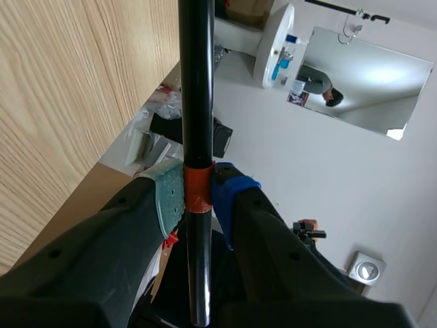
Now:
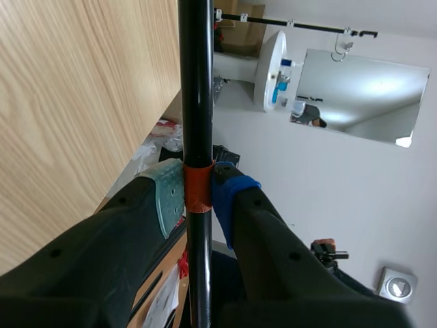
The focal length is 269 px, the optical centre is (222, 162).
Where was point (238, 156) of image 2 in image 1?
[231, 130]
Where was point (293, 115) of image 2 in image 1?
[291, 94]
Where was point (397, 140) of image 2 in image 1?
[389, 131]
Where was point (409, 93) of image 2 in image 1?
[409, 85]
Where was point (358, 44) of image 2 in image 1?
[367, 28]
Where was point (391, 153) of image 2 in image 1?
[381, 144]
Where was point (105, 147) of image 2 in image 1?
[95, 117]
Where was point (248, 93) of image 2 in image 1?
[249, 66]
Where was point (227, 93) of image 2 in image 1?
[227, 65]
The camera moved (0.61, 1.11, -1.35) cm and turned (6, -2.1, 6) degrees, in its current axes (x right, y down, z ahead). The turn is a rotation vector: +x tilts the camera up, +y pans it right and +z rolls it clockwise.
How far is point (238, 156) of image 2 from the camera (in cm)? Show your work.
Match in image 1: (231, 130)
Lens distortion: small
Without the rotation = (231, 130) rotated by (-6, 2.1, -6) degrees = (239, 157)
Parallax in x = 239 − 238 = 1 px, too small to triangulate
Depth ≈ 205.8 cm
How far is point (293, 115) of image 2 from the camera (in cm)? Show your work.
Match in image 1: (291, 94)
Lens distortion: small
Without the rotation = (291, 94) rotated by (-6, 2.1, -6) degrees = (294, 116)
Parallax in x = 294 − 293 = 1 px, too small to triangulate
Depth ≈ 216.7 cm
